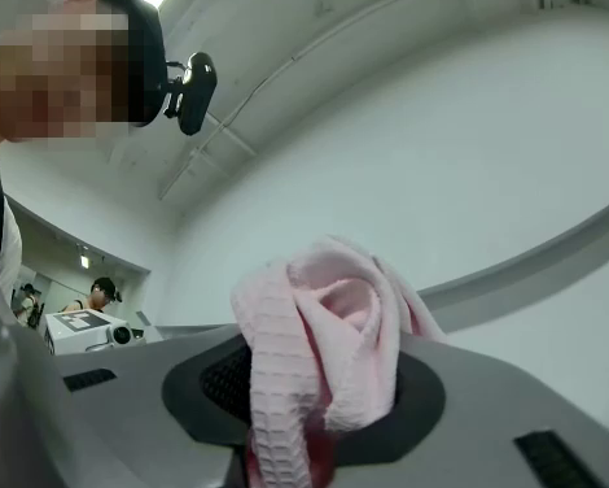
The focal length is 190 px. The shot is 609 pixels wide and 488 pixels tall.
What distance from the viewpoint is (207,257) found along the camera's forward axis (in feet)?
5.115

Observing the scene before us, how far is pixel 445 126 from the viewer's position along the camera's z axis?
0.674 metres

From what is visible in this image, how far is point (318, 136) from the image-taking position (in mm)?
1252

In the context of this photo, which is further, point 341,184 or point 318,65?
point 318,65

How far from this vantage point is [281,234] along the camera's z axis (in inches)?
42.46

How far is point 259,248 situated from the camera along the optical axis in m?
1.155

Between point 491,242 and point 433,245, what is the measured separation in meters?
0.184

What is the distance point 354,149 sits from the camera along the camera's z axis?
983mm

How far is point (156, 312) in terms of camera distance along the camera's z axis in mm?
1950

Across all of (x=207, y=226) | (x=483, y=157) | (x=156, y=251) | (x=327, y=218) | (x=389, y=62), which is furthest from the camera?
(x=156, y=251)

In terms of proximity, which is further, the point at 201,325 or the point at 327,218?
the point at 201,325

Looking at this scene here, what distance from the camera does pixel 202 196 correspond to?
7.780 feet

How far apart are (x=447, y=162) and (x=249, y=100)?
147.0 cm

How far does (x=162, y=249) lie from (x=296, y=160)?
2160 mm

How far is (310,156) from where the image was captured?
3.982 ft

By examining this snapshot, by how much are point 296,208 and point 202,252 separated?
3.556ft

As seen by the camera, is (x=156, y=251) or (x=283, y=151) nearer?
(x=283, y=151)

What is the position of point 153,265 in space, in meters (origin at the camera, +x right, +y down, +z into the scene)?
(-1.892, 0.298, 2.121)

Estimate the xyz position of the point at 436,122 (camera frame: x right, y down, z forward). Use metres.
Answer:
(0.620, -0.560, 0.710)

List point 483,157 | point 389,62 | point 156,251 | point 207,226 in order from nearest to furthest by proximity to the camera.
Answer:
1. point 483,157
2. point 389,62
3. point 207,226
4. point 156,251

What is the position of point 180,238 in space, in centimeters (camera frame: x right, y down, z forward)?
(-160.5, -5.4, 230.7)

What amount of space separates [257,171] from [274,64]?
3.174 feet

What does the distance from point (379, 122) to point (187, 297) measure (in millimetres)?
1943
